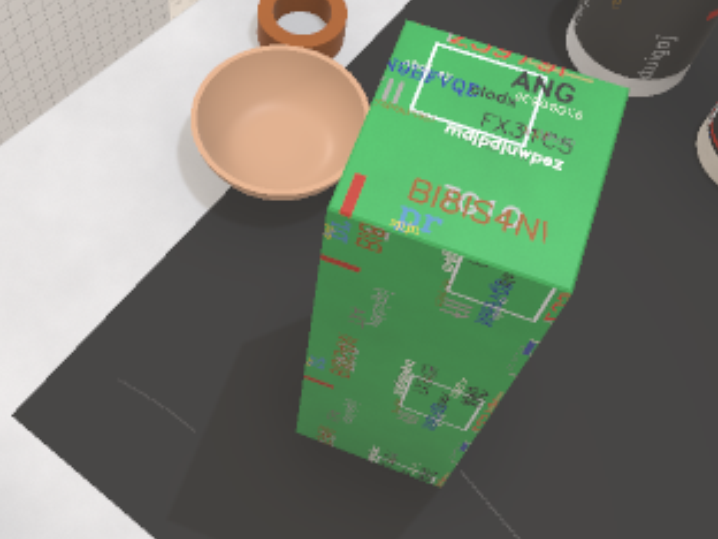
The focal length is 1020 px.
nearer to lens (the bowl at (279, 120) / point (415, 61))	point (415, 61)
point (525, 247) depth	28.2 cm
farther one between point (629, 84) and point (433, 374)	point (629, 84)
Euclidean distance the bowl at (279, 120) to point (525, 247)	27.8 cm
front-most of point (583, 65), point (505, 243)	point (505, 243)
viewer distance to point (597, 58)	55.5 cm
